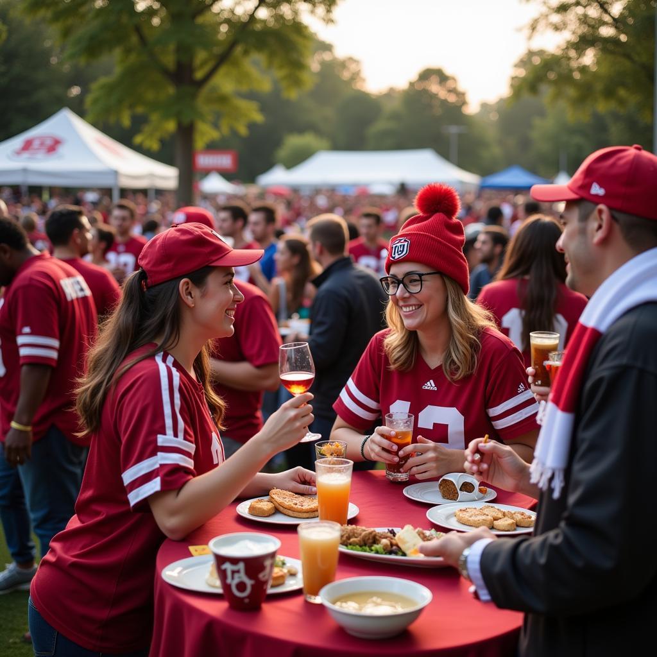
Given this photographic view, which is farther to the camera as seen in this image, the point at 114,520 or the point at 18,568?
the point at 18,568

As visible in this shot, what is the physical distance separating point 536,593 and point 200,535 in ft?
4.28

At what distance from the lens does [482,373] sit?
3.44 metres

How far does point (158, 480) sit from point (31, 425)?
2.68 meters

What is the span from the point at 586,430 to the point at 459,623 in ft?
2.32

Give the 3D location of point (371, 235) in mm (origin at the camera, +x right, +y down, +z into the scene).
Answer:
(627, -1352, 11133)

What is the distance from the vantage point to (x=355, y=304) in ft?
19.8

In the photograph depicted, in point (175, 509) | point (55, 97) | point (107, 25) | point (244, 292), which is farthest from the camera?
point (55, 97)

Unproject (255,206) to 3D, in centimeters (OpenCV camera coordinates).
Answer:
(-94, -157, 994)

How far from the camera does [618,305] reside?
1750 mm

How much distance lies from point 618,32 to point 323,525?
2206cm

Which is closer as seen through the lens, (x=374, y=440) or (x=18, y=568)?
(x=374, y=440)

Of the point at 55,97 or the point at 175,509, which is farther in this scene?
the point at 55,97

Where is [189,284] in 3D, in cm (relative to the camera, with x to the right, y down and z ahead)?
(-51, -16, 283)

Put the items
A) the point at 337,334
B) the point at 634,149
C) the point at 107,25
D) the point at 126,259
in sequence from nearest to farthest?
the point at 634,149 < the point at 337,334 < the point at 126,259 < the point at 107,25

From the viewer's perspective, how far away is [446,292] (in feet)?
11.9

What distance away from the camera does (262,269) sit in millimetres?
9820

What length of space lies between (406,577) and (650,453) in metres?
0.99

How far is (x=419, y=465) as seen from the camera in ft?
10.4

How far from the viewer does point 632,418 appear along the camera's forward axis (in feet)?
5.32

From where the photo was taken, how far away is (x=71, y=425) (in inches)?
195

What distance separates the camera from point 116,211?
10.6 meters

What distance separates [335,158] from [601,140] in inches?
1364
